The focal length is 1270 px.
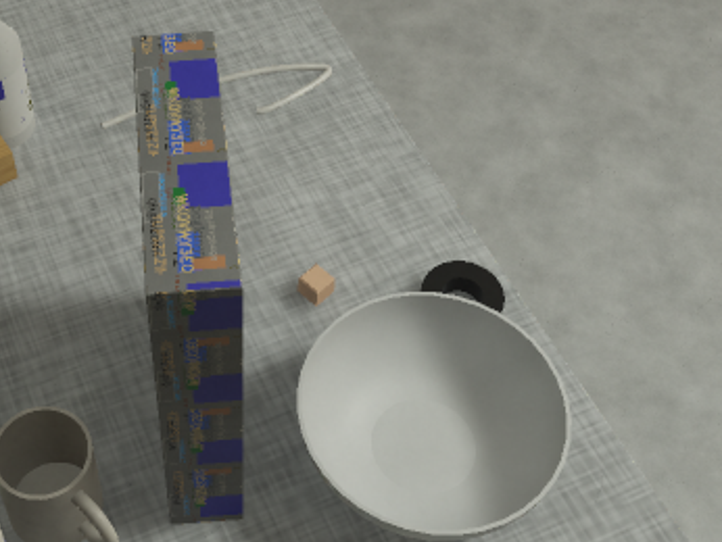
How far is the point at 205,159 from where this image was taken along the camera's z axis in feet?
2.37

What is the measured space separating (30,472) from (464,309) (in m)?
0.34

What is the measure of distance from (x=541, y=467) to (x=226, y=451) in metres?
0.23

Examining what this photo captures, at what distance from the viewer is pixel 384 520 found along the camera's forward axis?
85.9cm

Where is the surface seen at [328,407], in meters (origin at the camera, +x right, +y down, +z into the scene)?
(-0.025, 0.100, 0.950)

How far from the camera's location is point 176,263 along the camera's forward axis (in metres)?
0.68

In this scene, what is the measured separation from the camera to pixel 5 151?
1.05m

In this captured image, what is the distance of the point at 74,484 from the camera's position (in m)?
0.83

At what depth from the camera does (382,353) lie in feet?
3.21

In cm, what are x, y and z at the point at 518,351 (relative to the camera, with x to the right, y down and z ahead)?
(11.3, 5.7, 96.0)

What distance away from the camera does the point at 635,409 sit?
182.0 cm

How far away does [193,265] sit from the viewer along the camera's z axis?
2.231 feet
